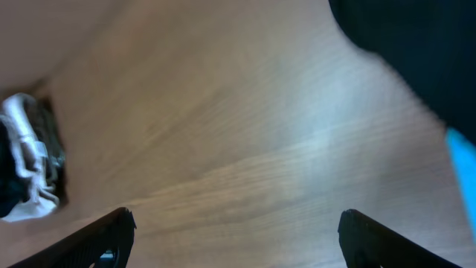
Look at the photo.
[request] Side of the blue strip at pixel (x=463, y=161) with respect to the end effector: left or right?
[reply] right
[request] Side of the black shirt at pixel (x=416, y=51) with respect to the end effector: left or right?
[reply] right
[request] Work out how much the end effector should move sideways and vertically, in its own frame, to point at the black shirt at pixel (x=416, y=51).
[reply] right by 18.7 centimeters / up by 4.5 centimeters
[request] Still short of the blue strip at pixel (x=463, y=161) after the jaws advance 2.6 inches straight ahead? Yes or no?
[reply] yes
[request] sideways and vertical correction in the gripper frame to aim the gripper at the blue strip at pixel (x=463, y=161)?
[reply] right by 23.4 centimeters / down by 5.8 centimeters
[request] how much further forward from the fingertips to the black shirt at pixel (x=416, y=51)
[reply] about 19.0 centimeters
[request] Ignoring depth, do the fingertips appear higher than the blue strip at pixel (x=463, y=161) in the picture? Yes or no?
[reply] no
